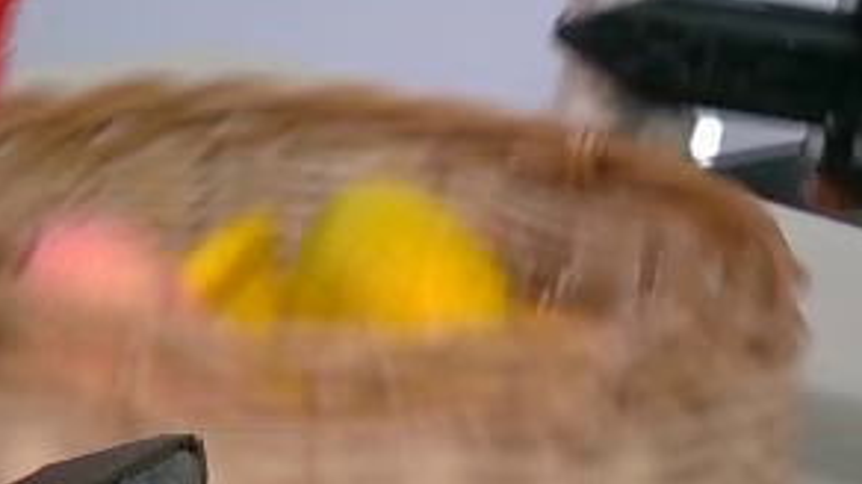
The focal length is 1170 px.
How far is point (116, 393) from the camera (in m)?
0.162
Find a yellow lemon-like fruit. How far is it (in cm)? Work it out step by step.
Position in the image: (388, 258)
Endpoints: (301, 245), (503, 268)
Size in the image = √((503 − 301)² + (268 − 245)²) = 203 px
Actual size ≈ 4.8 cm
Distance from the camera = focal length × actual size ÷ size in the image = 1170 × 4.8 ÷ 203 = 27.7 cm
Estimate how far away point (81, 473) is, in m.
0.086
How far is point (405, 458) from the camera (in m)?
0.164
